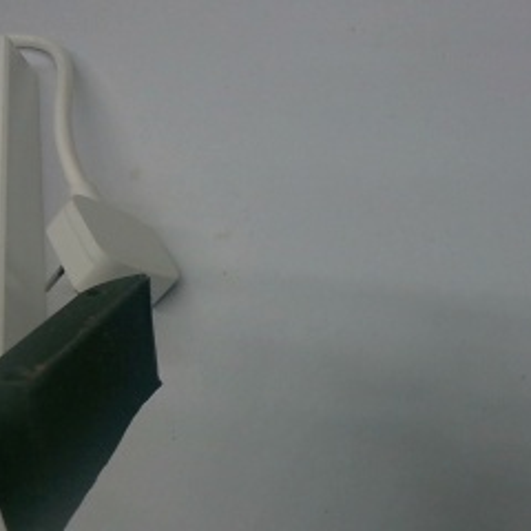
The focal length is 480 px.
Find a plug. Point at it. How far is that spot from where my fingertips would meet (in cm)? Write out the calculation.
Where the fingertips would meet: pixel (355, 301), depth ≈ 11.2 cm
Plug: pixel (109, 248), depth ≈ 15.0 cm
Forward = object depth - fingertip depth = 15.0 - 11.2 = 3.8 cm
Right of the fingertips ≈ -7.4 cm
Down from the fingertips ≈ -1.4 cm
Total distance = √(forward² + right² + down²) = √(3.8² + (-7.4)² + (-1.4)²) = 8.4 cm
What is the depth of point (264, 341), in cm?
16.2
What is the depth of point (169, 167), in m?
0.213
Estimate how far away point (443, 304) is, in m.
0.162
